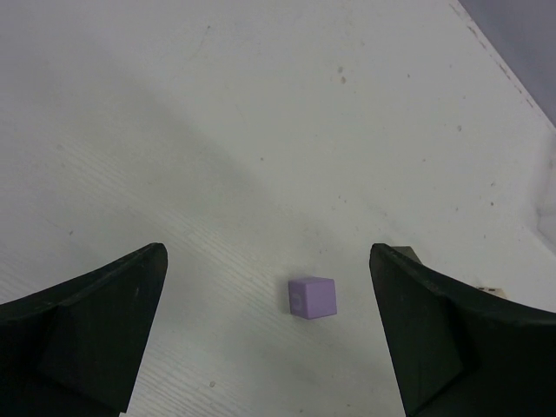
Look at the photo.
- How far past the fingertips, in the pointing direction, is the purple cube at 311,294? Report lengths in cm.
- 5.2 cm
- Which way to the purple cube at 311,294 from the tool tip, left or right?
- right
